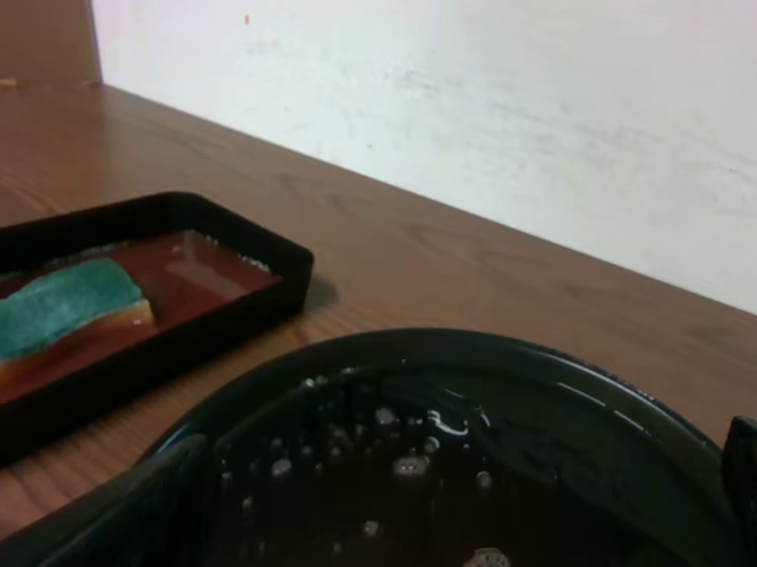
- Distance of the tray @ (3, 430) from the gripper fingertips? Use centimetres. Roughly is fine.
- 27 centimetres.
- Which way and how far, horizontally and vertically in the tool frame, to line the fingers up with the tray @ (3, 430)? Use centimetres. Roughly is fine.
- Left: 22 centimetres; down: 10 centimetres.
